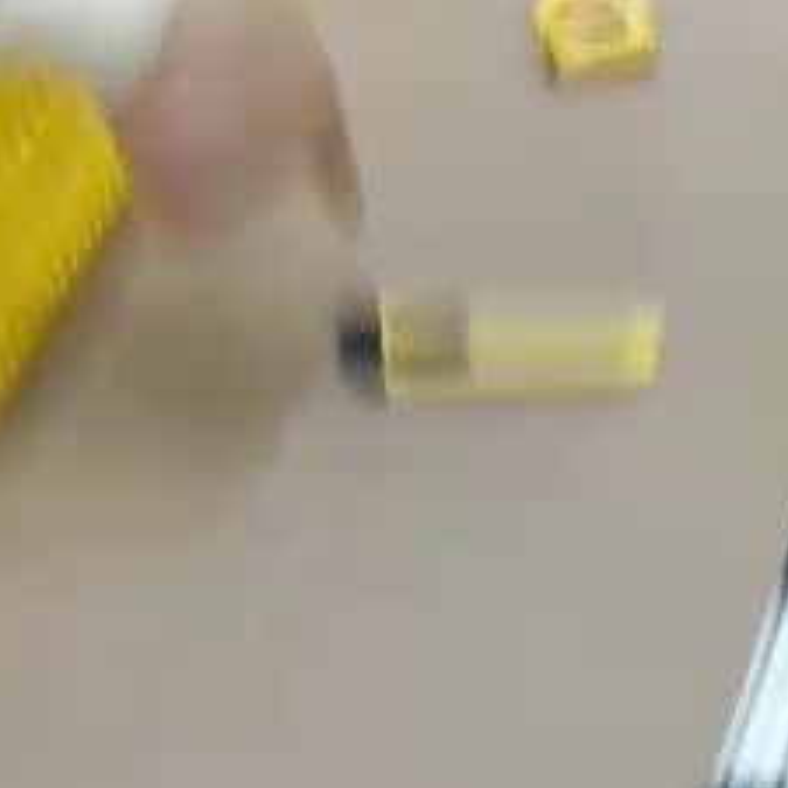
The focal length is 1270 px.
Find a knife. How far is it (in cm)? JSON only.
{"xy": [516, 348], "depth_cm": 56.1}
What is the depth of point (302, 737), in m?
0.506
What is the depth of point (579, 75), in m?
0.627
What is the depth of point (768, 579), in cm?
53.2
